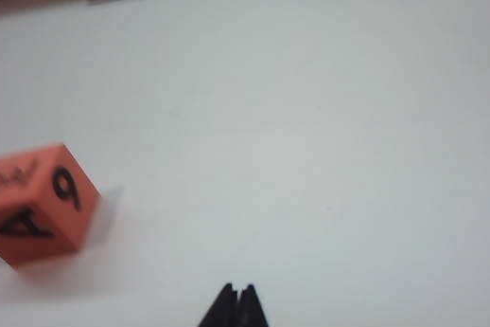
Is the orange block at x=36, y=203 on the left or right of the gripper as seen in the photo?
1) left 2) right
1)
What distance along the pointing axis separates the jaws from the orange block at x=36, y=203?
1) 7 cm 2) 2 cm 3) 4 cm 4) 13 cm
4)
